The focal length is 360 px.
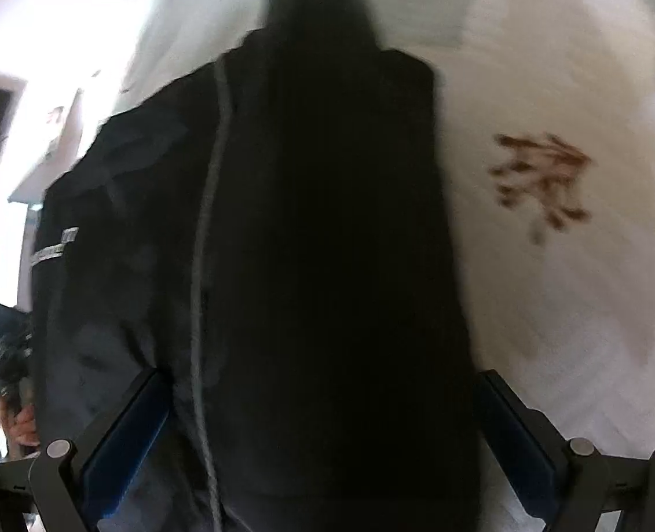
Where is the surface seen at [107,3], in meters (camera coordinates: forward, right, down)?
(1.365, -1.285, -1.554)

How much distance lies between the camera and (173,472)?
10.2cm

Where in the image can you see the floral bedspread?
[584, 172]

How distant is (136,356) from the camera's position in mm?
113

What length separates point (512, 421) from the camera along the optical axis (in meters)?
0.068

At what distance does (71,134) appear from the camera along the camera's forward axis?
4.562 feet

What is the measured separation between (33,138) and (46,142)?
0.271 feet

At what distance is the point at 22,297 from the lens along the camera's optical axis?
0.993 meters

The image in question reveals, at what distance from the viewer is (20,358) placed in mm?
347

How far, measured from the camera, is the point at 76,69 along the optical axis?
4.416 feet

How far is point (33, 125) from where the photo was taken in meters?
1.225

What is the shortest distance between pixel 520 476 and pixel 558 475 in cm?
1.5

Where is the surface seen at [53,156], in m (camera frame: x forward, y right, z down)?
(1.338, -1.369, -0.555)
